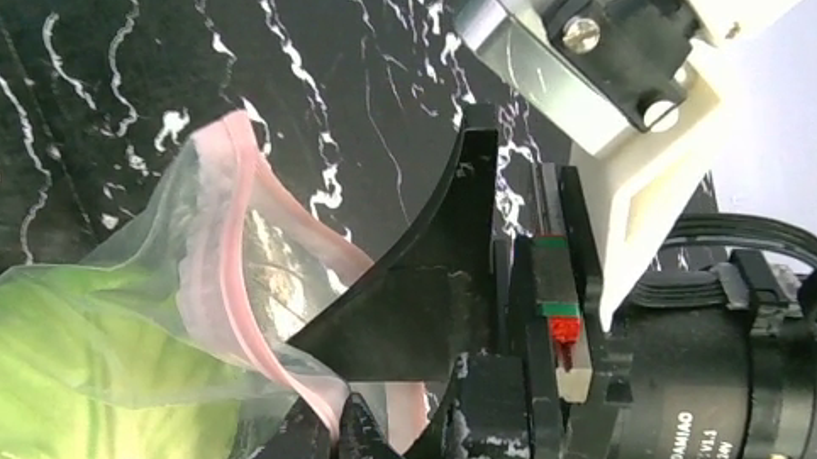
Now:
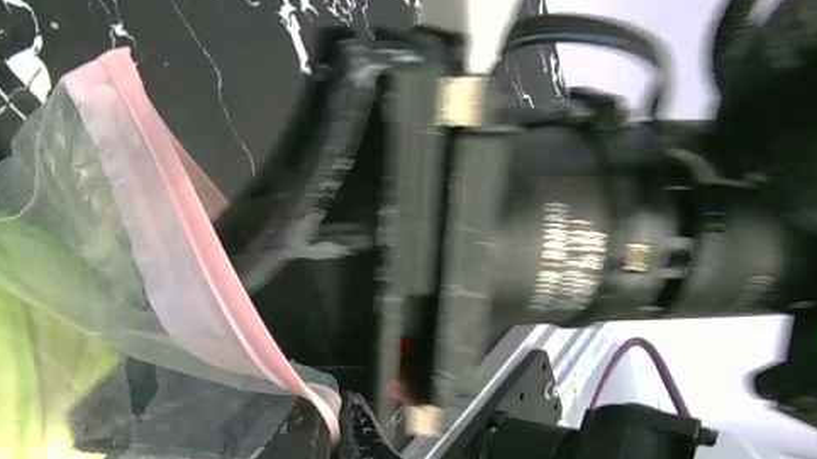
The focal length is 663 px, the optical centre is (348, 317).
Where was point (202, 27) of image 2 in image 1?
[390, 134]
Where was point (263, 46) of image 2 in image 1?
[437, 149]
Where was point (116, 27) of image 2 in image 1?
[324, 136]
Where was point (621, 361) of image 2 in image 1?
hidden
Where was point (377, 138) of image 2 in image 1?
moved
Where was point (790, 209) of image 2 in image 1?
out of view
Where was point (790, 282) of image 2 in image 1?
out of view
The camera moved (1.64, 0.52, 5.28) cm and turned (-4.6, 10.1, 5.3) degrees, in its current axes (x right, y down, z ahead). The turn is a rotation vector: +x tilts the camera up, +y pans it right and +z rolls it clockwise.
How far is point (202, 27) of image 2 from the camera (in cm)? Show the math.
In image 1: (390, 134)
Lens distortion: small
With the camera's turn undone = (390, 134) rotated by (4.6, -10.1, -5.3) degrees = (252, 76)
Disparity in x = 252 - 202 = 50 px
Pixels from centre = 252 - 348 = -96 px
Depth = (focal length * move right - pixels from centre * move ahead) / disparity = (663 * 1.64 - (-96) * 5.28) / 50 = (1087.32 - (-506.88)) / 50 = 1594.2 / 50 = 31.9 cm
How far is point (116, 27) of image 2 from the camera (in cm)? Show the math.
In image 1: (324, 136)
Lens distortion: small
With the camera's turn undone = (324, 136) rotated by (4.6, -10.1, -5.3) degrees = (183, 81)
Disparity in x = 183 - 116 = 67 px
Pixels from centre = 183 - 348 = -165 px
Depth = (focal length * move right - pixels from centre * move ahead) / disparity = (663 * 1.64 - (-165) * 5.28) / 67 = (1087.32 - (-871.2)) / 67 = 1958.52 / 67 = 29.2 cm
